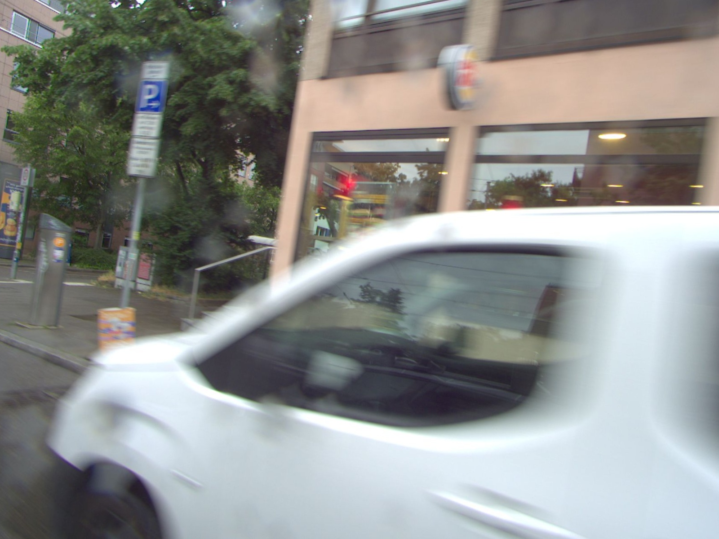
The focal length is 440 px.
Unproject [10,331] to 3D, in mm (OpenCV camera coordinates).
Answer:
(-5292, 912, 6777)

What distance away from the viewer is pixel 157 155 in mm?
5876

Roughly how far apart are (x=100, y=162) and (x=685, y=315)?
29.2m

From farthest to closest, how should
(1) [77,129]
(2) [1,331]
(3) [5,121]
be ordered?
(3) [5,121] > (1) [77,129] > (2) [1,331]

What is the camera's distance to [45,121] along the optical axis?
81.9ft

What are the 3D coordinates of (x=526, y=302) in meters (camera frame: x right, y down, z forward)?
(0.42, 0.08, 1.11)

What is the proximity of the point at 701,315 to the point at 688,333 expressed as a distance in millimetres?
128

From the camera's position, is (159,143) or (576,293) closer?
(576,293)

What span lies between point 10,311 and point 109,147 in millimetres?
19506

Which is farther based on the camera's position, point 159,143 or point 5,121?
point 5,121

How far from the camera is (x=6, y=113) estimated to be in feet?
96.6

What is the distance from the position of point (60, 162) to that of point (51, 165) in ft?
1.87

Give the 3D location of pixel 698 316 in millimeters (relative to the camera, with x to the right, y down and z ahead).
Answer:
(842, 113, 1086)

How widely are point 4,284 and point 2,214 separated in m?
14.2

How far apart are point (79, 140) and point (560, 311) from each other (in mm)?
28022

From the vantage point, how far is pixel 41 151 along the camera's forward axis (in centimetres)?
2424

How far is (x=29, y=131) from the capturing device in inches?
936

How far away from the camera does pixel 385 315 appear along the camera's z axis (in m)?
2.22

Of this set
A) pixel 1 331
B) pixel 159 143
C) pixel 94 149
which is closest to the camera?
pixel 159 143

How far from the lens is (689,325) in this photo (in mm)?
1061

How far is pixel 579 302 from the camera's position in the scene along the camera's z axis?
41.8 inches

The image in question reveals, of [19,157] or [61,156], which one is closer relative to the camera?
[61,156]

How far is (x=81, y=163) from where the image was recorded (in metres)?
24.5
